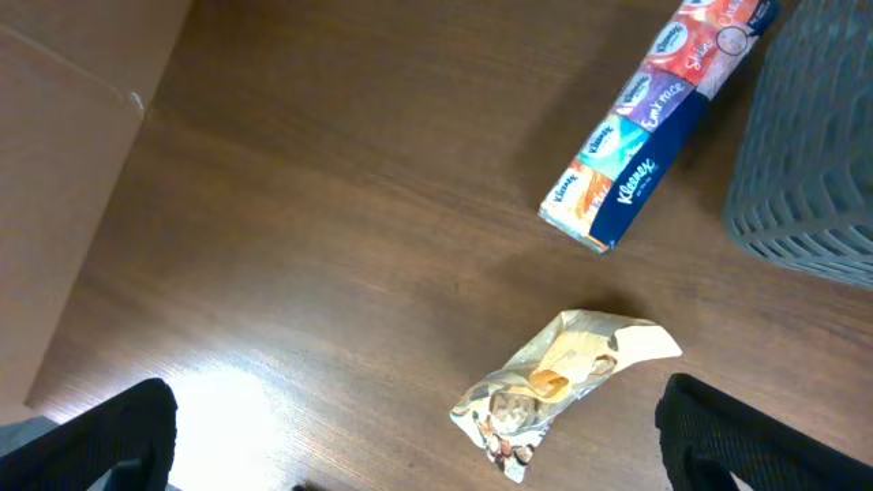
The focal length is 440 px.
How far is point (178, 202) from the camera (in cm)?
52.7
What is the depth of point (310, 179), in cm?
50.0
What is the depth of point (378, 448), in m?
0.447
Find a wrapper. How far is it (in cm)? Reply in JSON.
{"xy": [592, 343], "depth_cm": 36.5}
